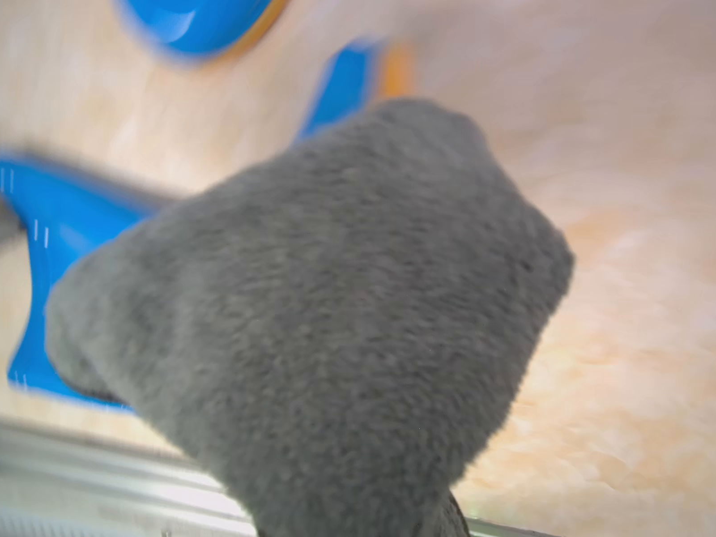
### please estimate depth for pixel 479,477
Close to 25.3 centimeters.

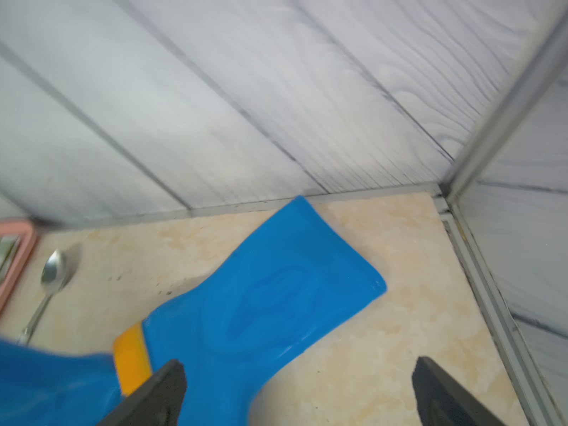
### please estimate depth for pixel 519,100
Close to 24.4 centimeters.

